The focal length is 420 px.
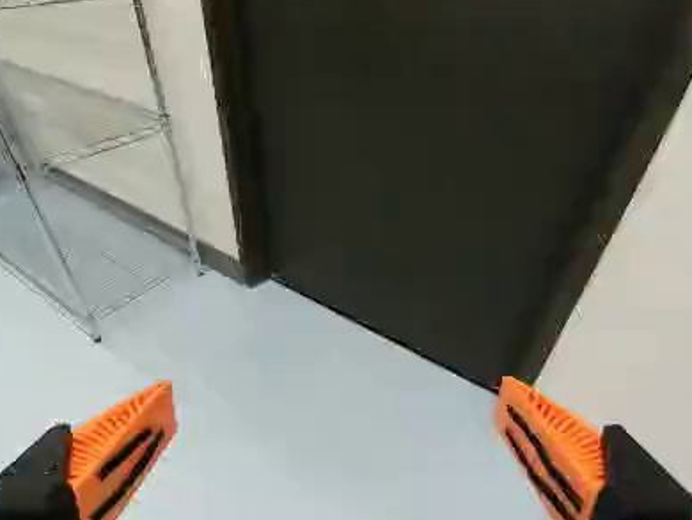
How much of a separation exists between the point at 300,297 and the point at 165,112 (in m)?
0.724

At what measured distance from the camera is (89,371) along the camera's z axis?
48.19 inches

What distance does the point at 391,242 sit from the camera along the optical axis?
112.5 centimetres

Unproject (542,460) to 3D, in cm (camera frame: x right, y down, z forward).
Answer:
(6.8, 6.9, 14.2)

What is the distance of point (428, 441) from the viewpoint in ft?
3.519

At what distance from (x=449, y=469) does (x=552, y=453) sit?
1009 mm

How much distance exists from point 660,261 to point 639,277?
4.4 centimetres

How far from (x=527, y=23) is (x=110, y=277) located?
154.0 cm

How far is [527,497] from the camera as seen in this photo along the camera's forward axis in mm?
962

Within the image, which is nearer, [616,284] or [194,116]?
[616,284]

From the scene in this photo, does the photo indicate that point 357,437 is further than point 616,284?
Yes

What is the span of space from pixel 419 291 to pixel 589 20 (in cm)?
67.4

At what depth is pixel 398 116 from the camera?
0.946 meters

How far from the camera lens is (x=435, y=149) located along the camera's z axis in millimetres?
934

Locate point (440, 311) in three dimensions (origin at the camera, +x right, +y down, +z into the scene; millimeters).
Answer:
(256, 142, 1140)

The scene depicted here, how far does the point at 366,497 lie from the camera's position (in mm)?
954

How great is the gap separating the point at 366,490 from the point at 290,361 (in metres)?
0.450

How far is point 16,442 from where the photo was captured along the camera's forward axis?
1.027m

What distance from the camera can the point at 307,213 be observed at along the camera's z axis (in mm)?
1269

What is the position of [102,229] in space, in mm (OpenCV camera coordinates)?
(-1086, -132, 1841)
